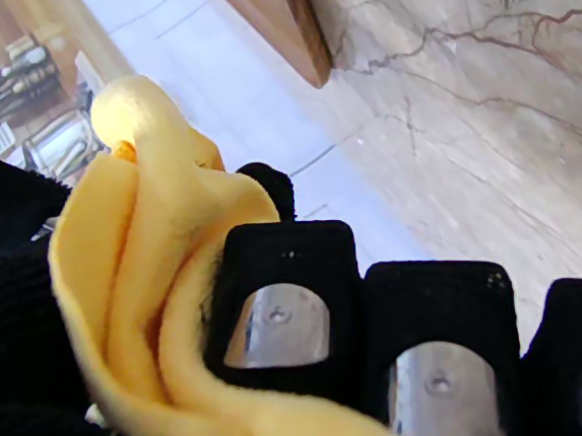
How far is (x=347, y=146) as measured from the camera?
51.9 centimetres

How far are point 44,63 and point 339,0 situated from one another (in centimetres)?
57.2

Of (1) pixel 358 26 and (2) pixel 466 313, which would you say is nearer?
(2) pixel 466 313

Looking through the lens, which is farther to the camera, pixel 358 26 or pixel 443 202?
pixel 443 202

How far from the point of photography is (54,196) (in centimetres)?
13.3

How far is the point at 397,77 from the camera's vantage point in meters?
0.29

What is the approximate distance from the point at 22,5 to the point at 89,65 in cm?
17.7

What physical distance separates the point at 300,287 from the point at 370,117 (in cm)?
32.3

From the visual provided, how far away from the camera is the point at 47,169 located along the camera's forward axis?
65.2 centimetres

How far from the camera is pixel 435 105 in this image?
0.880 ft

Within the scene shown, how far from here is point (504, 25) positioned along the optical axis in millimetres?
174

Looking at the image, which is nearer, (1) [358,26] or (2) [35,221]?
(2) [35,221]

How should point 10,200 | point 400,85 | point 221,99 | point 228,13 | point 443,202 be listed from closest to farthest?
1. point 10,200
2. point 400,85
3. point 443,202
4. point 221,99
5. point 228,13

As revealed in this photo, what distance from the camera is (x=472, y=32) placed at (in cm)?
19.4

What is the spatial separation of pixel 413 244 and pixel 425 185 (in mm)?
152

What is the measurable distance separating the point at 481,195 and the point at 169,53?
52.8cm

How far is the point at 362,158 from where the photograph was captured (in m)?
0.50

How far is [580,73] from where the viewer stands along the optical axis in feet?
0.51

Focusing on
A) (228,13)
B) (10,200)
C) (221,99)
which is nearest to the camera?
(10,200)

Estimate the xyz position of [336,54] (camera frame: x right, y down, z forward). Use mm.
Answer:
(31, -109, 364)

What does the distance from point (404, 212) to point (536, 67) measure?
316 mm

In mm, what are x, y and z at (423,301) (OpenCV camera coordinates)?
(17, 11, 72)

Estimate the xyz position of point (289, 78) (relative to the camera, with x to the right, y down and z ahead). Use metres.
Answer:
(0.000, -0.144, 0.573)
